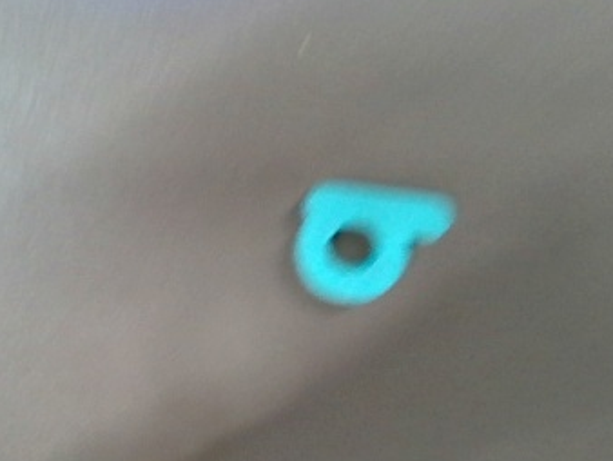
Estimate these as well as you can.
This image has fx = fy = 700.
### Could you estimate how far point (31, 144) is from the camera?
15.1 centimeters

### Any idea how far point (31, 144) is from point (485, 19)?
10.3 centimeters

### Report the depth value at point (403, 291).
16.7 centimeters

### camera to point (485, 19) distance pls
16.2 centimeters

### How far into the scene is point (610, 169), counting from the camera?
17.1 centimeters

